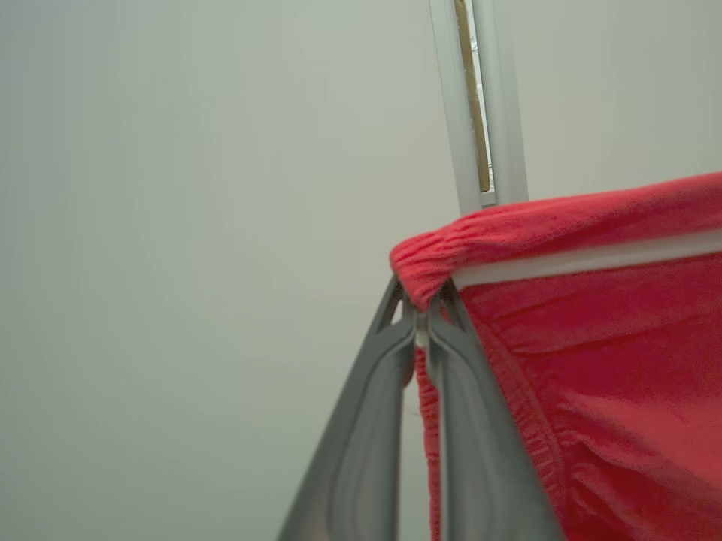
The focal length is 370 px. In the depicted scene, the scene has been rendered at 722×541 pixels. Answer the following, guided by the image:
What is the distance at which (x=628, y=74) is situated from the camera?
0.42m

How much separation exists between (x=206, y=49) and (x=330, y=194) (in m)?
0.20

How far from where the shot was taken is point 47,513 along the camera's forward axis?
0.47 metres

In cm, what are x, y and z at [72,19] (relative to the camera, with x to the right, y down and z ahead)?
(-30.2, -26.3, 39.5)

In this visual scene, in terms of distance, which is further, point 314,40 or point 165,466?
point 165,466

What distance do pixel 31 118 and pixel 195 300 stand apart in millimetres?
255

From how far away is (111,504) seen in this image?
0.47 m

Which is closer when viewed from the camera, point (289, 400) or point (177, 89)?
point (177, 89)

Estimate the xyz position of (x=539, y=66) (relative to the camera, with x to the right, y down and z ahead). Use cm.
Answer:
(21.9, -25.3, 41.7)

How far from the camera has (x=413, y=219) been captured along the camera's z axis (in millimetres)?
441

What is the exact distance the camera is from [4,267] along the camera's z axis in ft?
1.41

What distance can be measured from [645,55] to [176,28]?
0.56m

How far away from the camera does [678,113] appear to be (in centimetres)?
42.4

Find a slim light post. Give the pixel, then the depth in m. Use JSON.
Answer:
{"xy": [480, 98], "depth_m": 0.425}

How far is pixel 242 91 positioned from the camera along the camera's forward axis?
415 millimetres

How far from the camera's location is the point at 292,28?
0.41m
